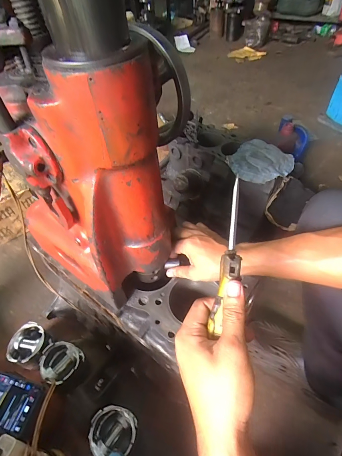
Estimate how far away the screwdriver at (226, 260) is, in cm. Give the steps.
Opposite edges: (239, 179), (209, 337)
Physical size across the line of sight ~ 16.3 cm
Size in the image = sqrt((239 - 209)**2 + (337 - 179)**2) = 161 px
Focal length ~ 260 px
Depth = focal length * physical size / size in the image = 260 * 16.3 / 161 = 26.3 cm
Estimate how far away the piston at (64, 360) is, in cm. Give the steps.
Opposite edges: (74, 345), (42, 379)
Physical size across the line of sight ~ 11.6 cm
Size in the image = sqrt((74 - 42)**2 + (379 - 345)**2) = 47 px
Depth = focal length * physical size / size in the image = 260 * 11.6 / 47 = 64.2 cm
